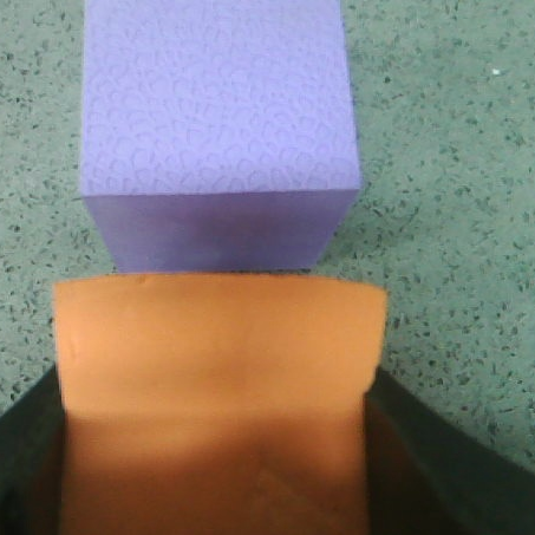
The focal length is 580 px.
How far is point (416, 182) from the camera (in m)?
0.189
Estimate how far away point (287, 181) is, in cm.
12.3
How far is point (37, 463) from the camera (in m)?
0.081
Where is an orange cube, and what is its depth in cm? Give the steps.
Location: (219, 390)
Edges: (66, 420), (364, 420)
Size in pixels = 364 - 66 = 298 px
True size ~ 4.8 cm
Distance = focal length * true size / size in pixels = 580 * 4.8 / 298 = 9.3 cm
